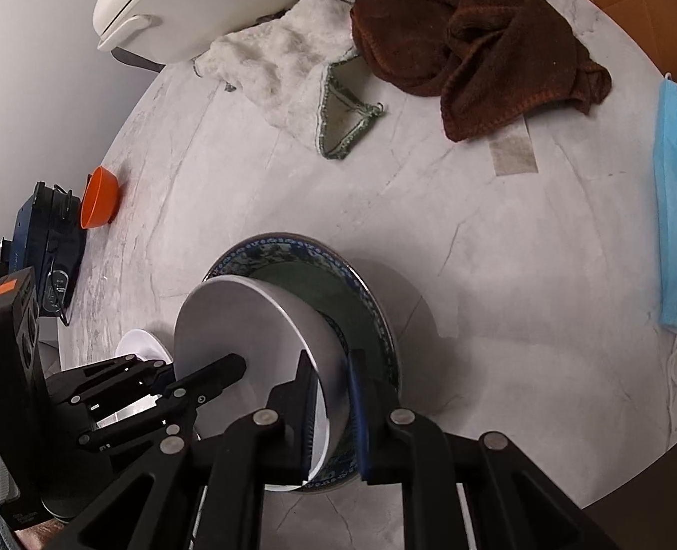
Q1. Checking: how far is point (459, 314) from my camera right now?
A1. From the viewpoint of this photo, point (459, 314) is 159 millimetres away.

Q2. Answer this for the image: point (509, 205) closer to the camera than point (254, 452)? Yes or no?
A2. no

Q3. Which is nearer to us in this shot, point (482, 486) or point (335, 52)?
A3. Checking point (482, 486) against point (335, 52), the one with less depth is point (482, 486).

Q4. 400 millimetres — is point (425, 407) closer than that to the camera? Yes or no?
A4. yes

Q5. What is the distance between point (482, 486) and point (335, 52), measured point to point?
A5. The distance separating point (482, 486) and point (335, 52) is roughly 269 millimetres.

